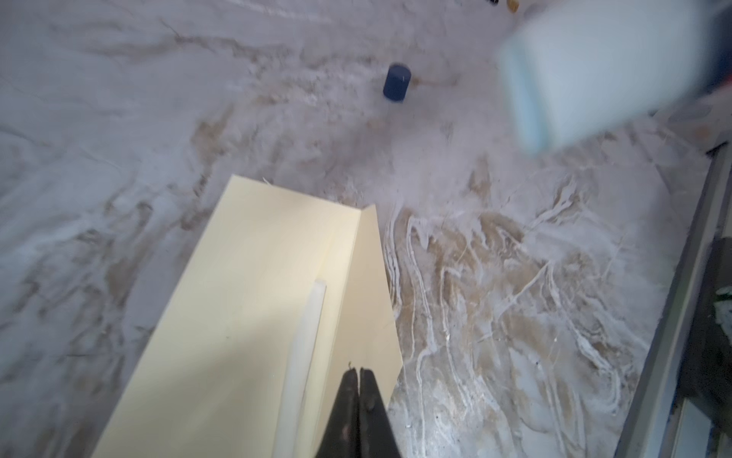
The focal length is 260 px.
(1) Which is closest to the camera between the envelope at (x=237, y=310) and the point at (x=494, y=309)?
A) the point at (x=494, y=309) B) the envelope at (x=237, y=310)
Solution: B
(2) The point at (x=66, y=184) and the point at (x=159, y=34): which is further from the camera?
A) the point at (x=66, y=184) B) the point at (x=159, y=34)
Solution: B
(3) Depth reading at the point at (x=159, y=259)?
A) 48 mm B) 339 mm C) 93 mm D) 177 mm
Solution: D
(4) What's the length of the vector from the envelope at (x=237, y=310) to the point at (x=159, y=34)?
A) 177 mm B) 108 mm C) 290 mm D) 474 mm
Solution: C
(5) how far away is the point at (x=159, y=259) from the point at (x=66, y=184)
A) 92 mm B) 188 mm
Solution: A
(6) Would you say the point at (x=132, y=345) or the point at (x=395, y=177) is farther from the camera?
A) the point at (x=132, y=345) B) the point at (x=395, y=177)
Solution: B
